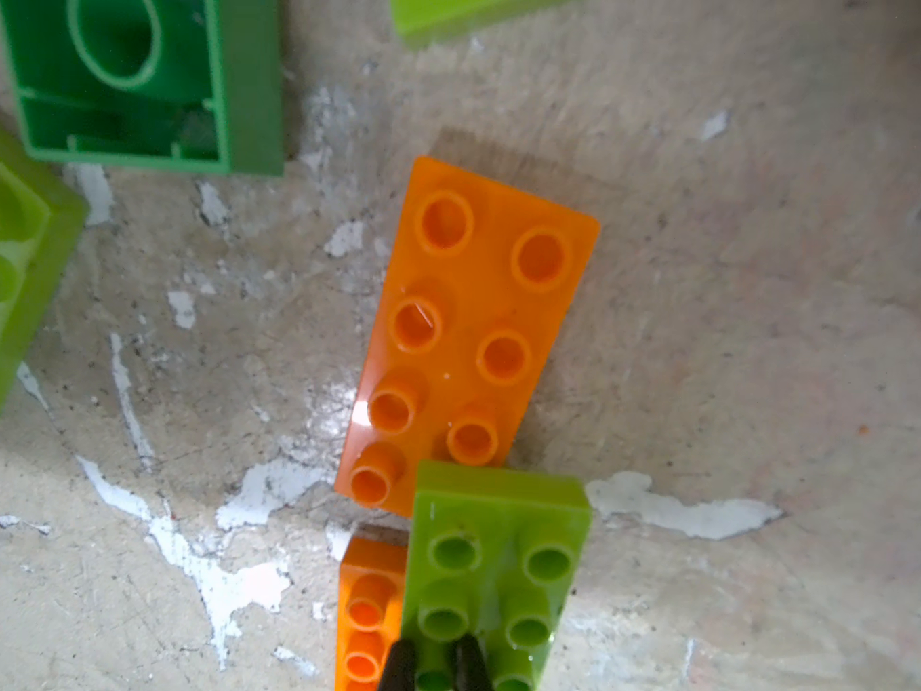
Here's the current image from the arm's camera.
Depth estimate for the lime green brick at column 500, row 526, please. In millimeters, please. 82 mm
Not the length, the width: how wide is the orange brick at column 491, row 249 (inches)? 1.2 in
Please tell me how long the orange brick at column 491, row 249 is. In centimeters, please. 6.1 cm
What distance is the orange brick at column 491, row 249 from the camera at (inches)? 3.0 in
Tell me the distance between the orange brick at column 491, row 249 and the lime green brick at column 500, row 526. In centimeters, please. 4.4 cm
